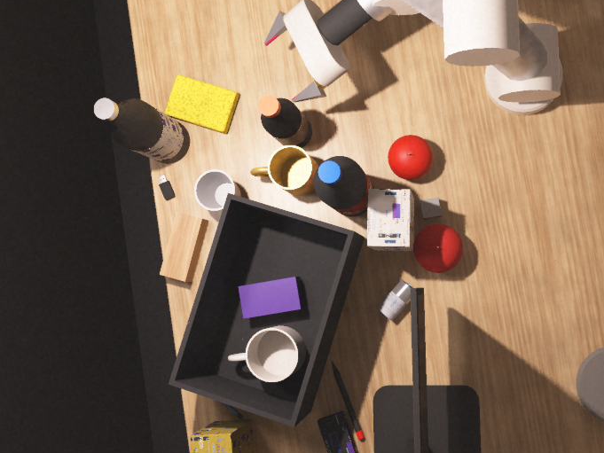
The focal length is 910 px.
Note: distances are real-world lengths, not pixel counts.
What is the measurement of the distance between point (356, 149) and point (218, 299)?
0.337 metres

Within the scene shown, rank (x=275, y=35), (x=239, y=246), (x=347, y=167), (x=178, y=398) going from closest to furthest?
(x=347, y=167)
(x=275, y=35)
(x=239, y=246)
(x=178, y=398)

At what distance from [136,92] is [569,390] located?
147.1 cm

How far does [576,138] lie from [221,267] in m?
0.607

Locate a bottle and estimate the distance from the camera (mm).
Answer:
[145,129], 1366 mm

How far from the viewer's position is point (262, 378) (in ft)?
4.718

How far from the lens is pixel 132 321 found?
7.824 feet

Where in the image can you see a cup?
[215, 189]

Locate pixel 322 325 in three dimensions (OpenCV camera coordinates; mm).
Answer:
(30, 146, 1340)

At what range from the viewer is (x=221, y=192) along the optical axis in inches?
60.93

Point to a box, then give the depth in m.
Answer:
(337, 437), 1.466 m

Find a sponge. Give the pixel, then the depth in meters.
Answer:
(202, 104), 1.535 meters

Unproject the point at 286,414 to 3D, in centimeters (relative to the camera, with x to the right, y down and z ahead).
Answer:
(-2.3, 28.2, 137.6)

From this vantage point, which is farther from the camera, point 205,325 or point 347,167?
point 205,325

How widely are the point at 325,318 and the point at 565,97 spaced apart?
1.767 ft

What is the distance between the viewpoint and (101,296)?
220.0cm

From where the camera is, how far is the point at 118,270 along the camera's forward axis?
2342 mm

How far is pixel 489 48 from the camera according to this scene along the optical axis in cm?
109.5

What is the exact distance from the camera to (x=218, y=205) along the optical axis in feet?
5.045

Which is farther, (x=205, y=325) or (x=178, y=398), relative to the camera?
(x=178, y=398)

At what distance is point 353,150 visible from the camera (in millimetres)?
1521
